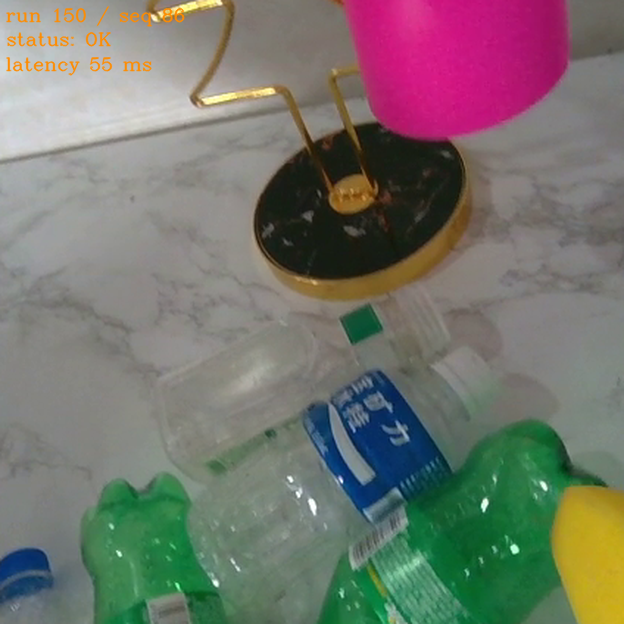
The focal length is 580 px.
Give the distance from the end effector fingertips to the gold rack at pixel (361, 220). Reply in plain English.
It measures 315 millimetres.
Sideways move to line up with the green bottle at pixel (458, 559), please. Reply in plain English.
Approximately 70 millimetres to the right.
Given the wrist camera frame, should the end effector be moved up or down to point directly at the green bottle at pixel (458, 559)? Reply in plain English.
Go down.
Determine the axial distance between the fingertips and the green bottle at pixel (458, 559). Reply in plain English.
85 millimetres forward.
